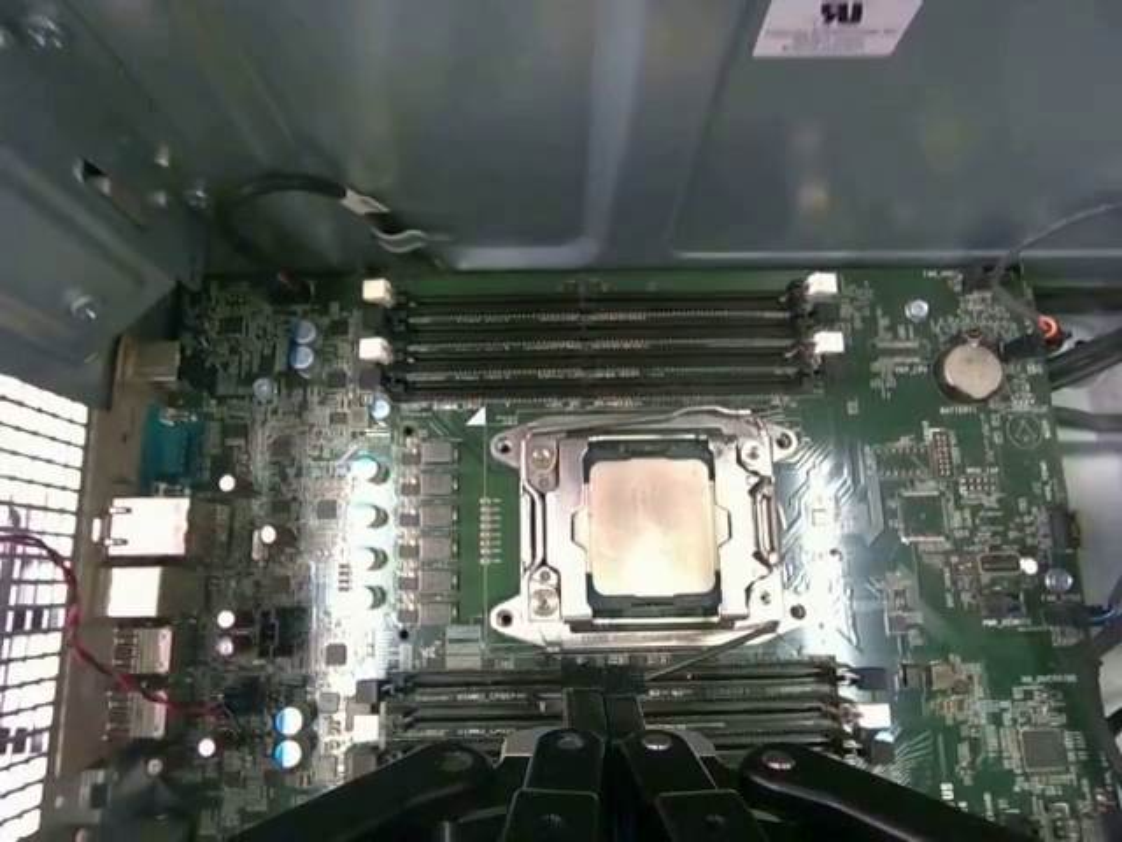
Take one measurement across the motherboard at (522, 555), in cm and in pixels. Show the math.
Actual span ≈ 29.5 cm
Opposite edges: (144, 555), (1075, 555)
Span in pixels = 1075 − 144 = 931 px
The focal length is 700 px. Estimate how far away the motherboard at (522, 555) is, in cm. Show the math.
Distance = focal length × actual span / span in pixels = 700 × 29.5 / 931 = 22.2 cm
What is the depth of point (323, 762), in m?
0.215
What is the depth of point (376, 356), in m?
0.224
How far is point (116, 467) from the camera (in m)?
0.209
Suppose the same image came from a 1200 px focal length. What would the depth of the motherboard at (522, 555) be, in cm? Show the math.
Distance = focal length × actual span / span in pixels = 1200 × 29.5 / 931 = 38.0 cm
